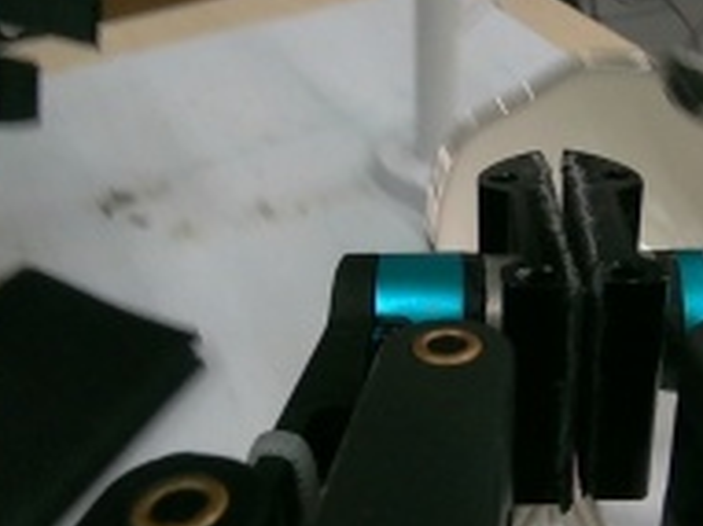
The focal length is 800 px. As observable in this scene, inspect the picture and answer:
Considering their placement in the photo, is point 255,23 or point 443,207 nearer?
point 443,207

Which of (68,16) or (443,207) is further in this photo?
(68,16)

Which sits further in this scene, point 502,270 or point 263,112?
point 263,112

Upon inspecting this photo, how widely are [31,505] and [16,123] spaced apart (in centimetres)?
12.3

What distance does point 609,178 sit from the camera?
101 millimetres

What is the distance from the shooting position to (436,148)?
391 millimetres

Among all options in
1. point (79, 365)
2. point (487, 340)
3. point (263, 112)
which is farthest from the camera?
point (263, 112)

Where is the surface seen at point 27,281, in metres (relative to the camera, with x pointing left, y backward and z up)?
(0.128, -0.348, -0.008)

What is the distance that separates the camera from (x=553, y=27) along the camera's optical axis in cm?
53.4

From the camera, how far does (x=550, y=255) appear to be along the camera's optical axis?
0.089 meters

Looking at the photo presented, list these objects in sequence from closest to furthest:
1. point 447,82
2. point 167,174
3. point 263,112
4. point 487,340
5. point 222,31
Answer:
1. point 487,340
2. point 447,82
3. point 167,174
4. point 263,112
5. point 222,31

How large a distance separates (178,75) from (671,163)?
0.318m

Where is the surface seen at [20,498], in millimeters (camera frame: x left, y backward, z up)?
(103, -274, -75)

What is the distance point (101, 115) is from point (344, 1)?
20.3 centimetres

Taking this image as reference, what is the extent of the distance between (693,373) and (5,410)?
10.94 inches

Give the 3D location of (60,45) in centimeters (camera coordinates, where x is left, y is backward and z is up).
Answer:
(18.5, -55.9, 14.1)

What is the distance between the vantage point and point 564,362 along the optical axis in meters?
0.085

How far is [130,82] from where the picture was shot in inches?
19.61

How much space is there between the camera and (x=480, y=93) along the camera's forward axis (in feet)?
1.533

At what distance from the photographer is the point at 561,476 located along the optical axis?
90 mm

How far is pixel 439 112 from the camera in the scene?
1.240 ft

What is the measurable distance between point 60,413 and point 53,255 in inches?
4.35

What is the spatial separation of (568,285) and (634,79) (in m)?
0.222
